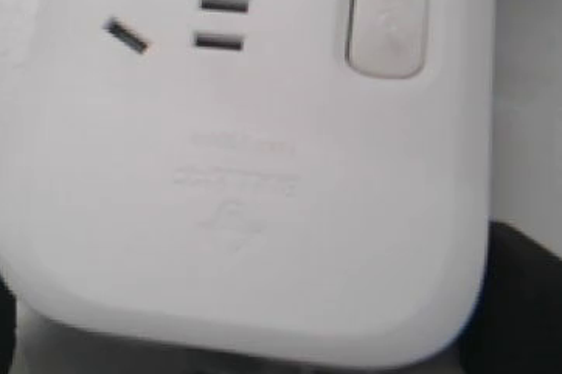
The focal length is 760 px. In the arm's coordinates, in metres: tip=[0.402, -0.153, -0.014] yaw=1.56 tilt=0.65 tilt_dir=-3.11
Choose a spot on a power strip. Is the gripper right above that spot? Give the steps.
Power strip: at (252, 143)
Spot straight below the gripper: (243, 310)
Offset right in the picture: about 0.002 m
Offset up in the picture: about 0.021 m
Picture right, in the arm's axes = (cos(yaw), sin(yaw)) = (cos(1.56), sin(1.56)) = (0.011, 1.000)
Picture up, in the arm's axes = (-sin(yaw), cos(yaw)) = (-1.000, 0.011)
Move = offset right * picture right + offset up * picture up = 0.002 * (0.011, 1.000) + 0.021 * (-1.000, 0.011) = (-0.021, 0.002) m
Target = tip + move = (0.402, -0.153) + (-0.021, 0.002) = (0.381, -0.151) m
Distance to move = sqrt((-0.021)^2 + 0.002^2) = 0.021 m
Lined up (within 0.02 m)? 0.021 >= 0.02, so no
